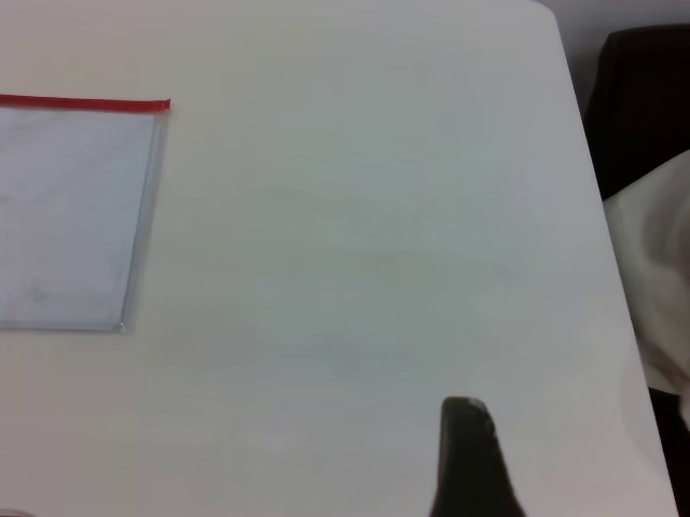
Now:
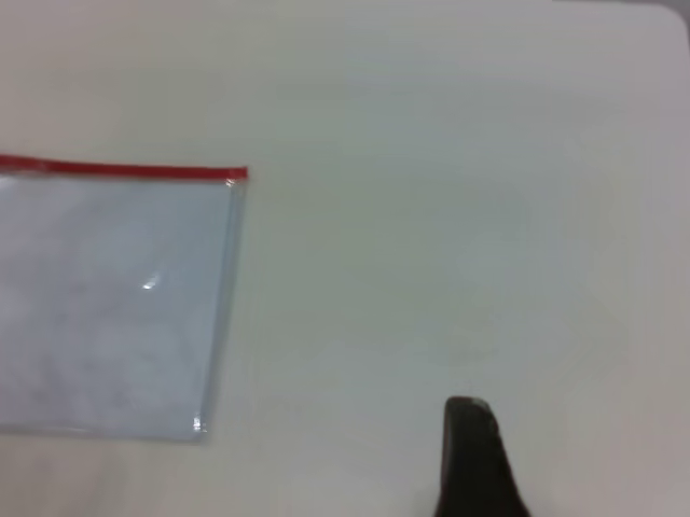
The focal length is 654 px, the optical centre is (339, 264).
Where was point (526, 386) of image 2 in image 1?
[440, 276]
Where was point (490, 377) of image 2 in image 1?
[406, 270]
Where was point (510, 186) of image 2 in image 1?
[415, 122]
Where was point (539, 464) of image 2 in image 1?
[456, 339]
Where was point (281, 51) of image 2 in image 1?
[203, 16]
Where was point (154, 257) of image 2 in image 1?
[75, 175]
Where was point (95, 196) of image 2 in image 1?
[15, 124]
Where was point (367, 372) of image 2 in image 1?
[290, 268]
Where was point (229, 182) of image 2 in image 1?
[152, 113]
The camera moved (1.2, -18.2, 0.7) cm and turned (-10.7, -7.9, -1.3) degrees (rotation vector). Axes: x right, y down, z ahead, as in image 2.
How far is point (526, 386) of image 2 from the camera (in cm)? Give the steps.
In image 1: (440, 276)
Lens distortion: small
Without the rotation = (440, 276) rotated by (10.7, 7.9, 1.3) degrees = (538, 155)
Shift in y = 155 − 386 = -231 px
Pixels from centre = 155 − 264 = -109 px
Depth = (focal length × move down − pixels from centre × move ahead) ÷ shift = (654 × (-18.2) − (-109) × 0.7) ÷ (-231) = (-11902.8 − (-76.3)) ÷ (-231) = -11826.5 ÷ (-231) = 51.2 cm
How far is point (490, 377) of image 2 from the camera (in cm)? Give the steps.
In image 1: (406, 270)
Lens distortion: small
Without the rotation = (406, 270) rotated by (10.7, 7.9, 1.3) degrees = (502, 148)
Shift in y = 148 − 377 = -229 px
Pixels from centre = 148 − 264 = -116 px
Depth = (focal length × move down − pixels from centre × move ahead) ÷ shift = (654 × (-18.2) − (-116) × 0.7) ÷ (-229) = (-11902.8 − (-81.2)) ÷ (-229) = -11821.6 ÷ (-229) = 51.6 cm
